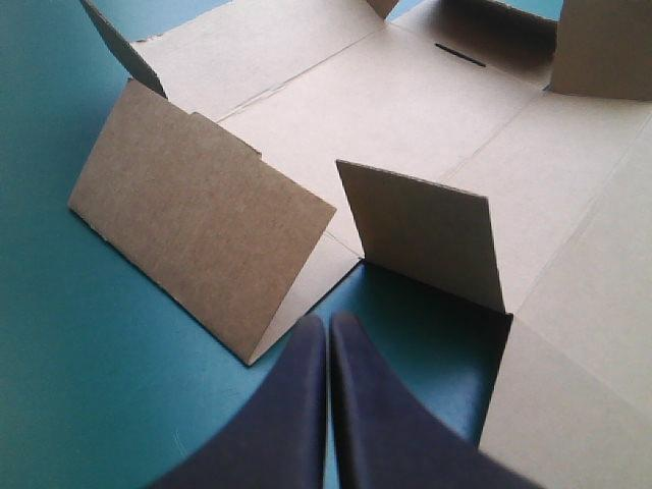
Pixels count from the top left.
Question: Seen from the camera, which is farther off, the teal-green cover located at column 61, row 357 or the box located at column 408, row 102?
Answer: The box.

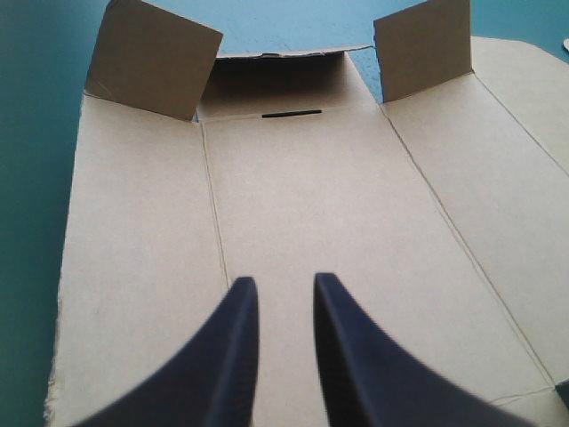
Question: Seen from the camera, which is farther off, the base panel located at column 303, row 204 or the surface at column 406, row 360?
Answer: The base panel located at column 303, row 204.

